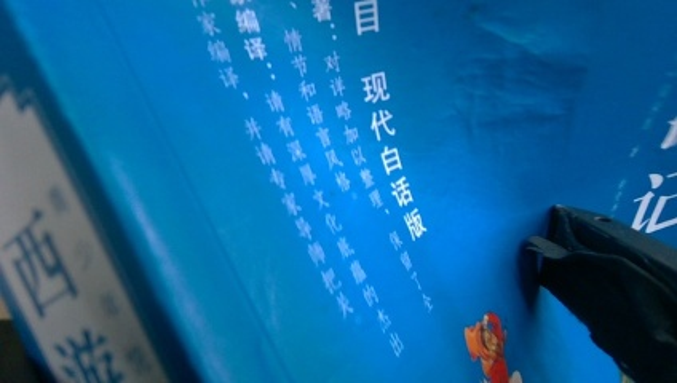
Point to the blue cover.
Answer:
(320, 160)

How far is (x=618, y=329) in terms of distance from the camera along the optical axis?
0.236 ft
